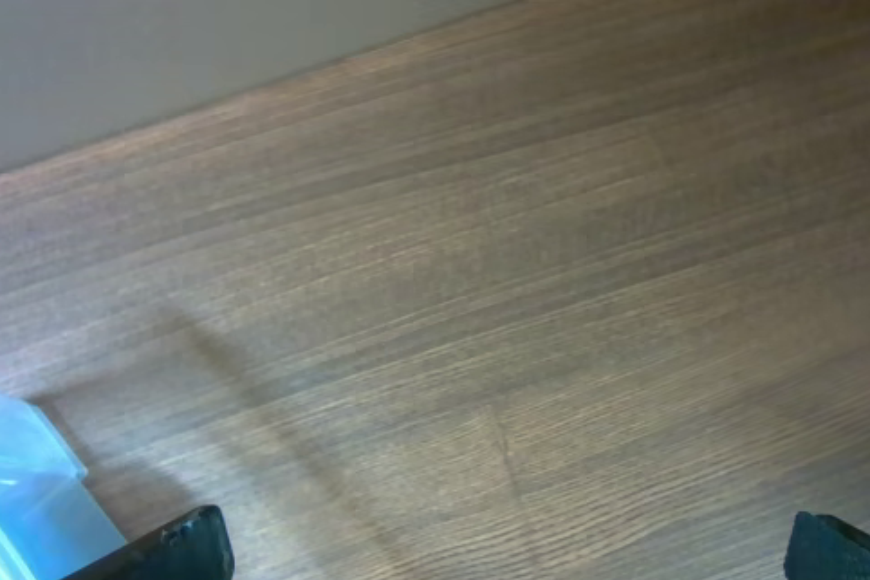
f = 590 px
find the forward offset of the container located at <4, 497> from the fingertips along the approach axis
142 millimeters
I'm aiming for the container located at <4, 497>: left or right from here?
left
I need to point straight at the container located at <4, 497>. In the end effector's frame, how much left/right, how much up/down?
left by 247 millimeters, down by 118 millimeters
